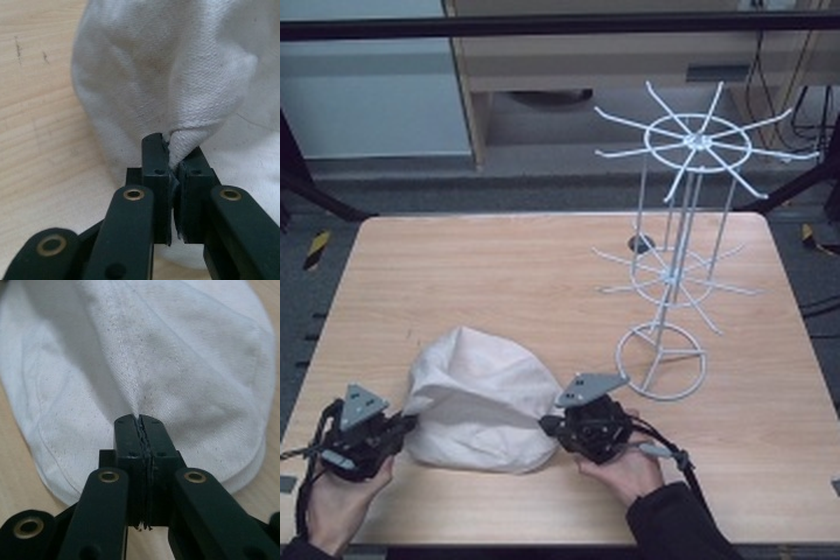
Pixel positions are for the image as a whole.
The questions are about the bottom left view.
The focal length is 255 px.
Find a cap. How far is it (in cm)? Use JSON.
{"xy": [147, 355], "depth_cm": 12.5}
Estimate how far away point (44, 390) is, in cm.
16.1
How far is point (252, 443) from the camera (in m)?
0.13
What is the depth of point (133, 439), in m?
0.09
